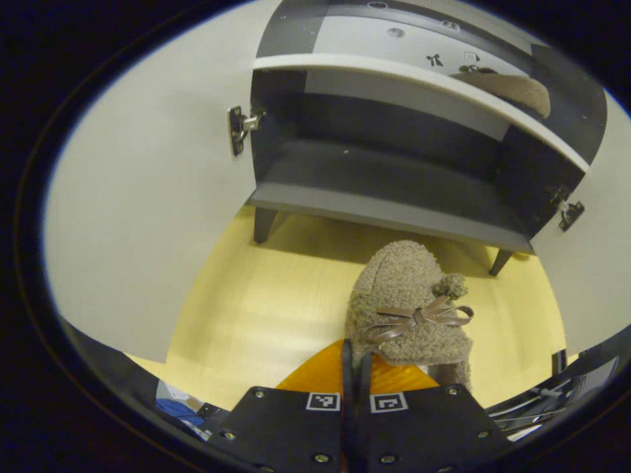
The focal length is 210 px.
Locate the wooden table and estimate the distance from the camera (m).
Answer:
(245,315), 0.201 m

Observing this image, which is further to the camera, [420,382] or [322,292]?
[322,292]

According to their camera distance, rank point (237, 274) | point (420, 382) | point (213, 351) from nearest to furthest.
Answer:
point (420, 382) < point (213, 351) < point (237, 274)

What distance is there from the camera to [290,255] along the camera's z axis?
0.834ft

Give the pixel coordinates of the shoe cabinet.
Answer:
(390,190)

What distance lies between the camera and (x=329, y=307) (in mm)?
207

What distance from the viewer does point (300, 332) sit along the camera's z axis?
18.9 cm

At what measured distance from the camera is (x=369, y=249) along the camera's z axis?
0.856 feet

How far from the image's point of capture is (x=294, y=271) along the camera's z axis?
239 mm

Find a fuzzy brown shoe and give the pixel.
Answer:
(404,307)

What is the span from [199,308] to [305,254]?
15.1cm

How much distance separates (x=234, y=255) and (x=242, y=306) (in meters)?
0.076

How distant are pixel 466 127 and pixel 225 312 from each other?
0.421 metres

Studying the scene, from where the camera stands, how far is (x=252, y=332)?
0.615 feet

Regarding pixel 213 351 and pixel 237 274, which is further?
pixel 237 274

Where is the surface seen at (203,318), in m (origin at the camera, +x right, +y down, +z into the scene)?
(-0.130, 0.101, 0.194)

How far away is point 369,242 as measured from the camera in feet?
0.886

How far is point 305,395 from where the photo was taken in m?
0.062

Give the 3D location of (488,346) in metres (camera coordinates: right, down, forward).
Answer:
(0.194, 0.150, 0.148)

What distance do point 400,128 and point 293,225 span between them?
0.222 metres
